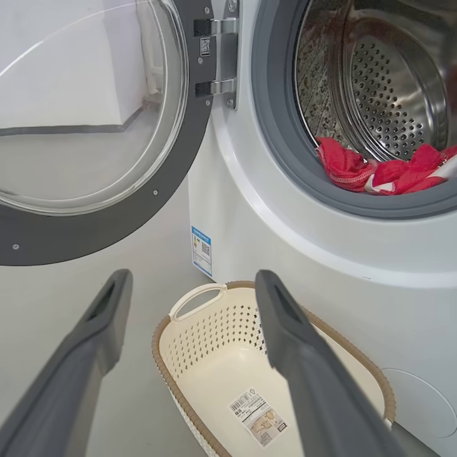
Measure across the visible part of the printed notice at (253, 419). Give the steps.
Physical size ≈ 5.3 cm
Opposite edges: (245, 427), (269, 406)
Size in the image = √((269 − 245)² + (427 − 406)²) = 32 px
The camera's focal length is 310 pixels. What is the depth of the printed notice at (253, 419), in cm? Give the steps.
Distance = focal length × physical size / size in the image = 310 × 5.3 / 32 = 51.3 cm
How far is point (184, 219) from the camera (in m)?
1.029
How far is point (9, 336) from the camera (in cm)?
66.4
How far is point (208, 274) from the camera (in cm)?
74.1
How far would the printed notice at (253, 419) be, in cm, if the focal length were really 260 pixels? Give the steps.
Distance = focal length × physical size / size in the image = 260 × 5.3 / 32 = 43.1 cm
